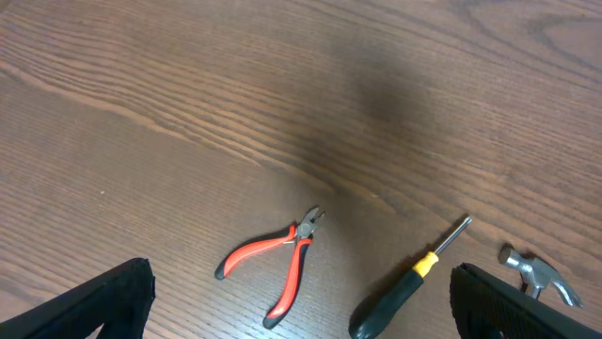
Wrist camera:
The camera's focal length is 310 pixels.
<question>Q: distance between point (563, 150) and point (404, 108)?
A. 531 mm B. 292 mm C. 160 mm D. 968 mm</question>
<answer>C</answer>
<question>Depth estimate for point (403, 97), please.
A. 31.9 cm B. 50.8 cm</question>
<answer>A</answer>
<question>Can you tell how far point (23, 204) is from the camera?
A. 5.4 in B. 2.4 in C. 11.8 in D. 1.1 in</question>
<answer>C</answer>
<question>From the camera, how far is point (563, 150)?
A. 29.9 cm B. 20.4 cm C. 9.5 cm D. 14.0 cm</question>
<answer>A</answer>
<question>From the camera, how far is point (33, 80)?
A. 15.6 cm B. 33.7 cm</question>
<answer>B</answer>
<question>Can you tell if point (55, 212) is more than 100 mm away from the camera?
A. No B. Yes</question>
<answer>B</answer>
